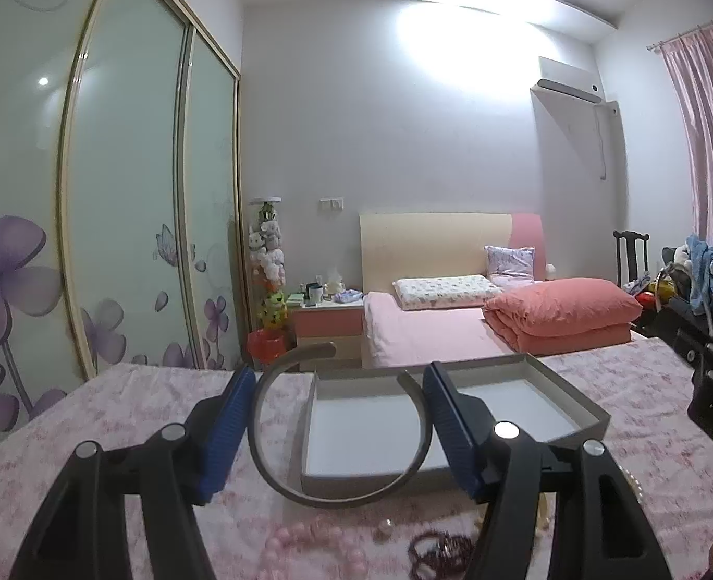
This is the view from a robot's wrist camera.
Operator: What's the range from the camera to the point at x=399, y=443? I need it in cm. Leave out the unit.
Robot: 31.3
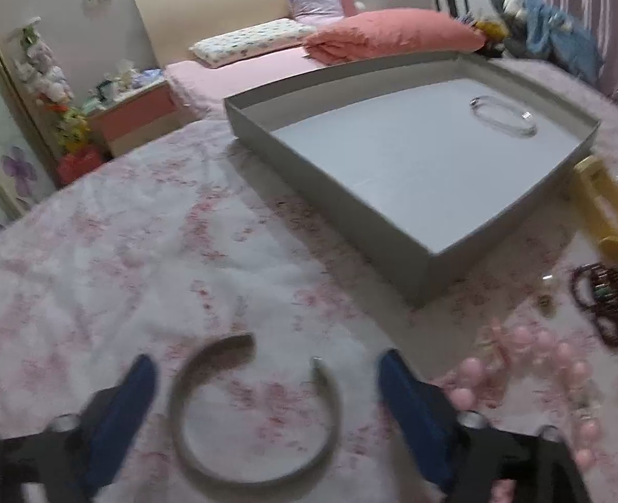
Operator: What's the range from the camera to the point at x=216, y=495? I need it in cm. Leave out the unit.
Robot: 8.7
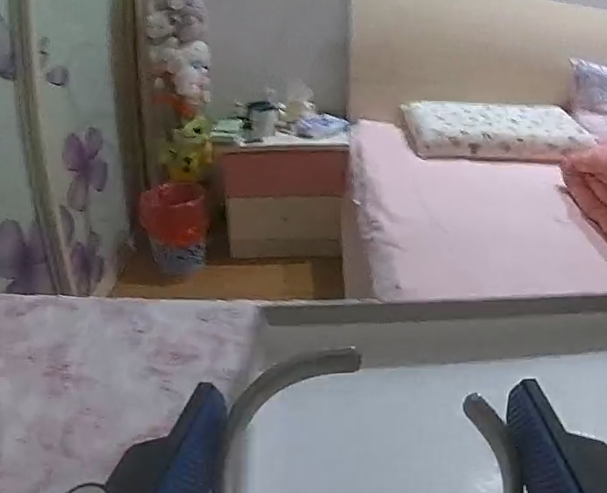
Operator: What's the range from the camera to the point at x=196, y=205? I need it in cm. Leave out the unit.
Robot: 190.7
